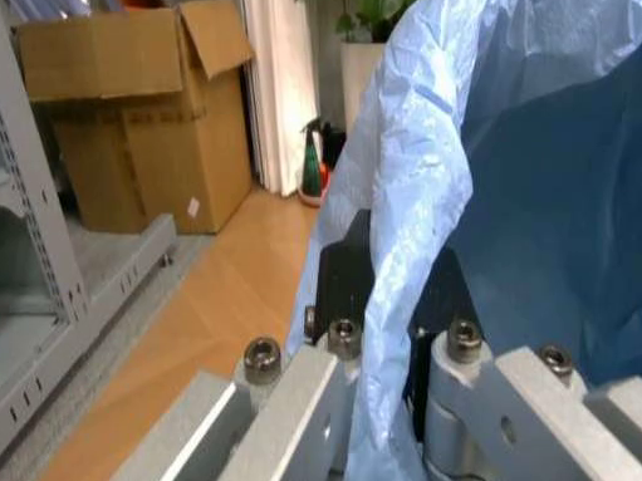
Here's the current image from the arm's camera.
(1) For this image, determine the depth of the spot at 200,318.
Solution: About 105.3 cm
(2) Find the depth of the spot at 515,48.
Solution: About 12.6 cm
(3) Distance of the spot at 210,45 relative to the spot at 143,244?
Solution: About 49.4 cm
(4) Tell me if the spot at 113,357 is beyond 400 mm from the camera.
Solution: Yes
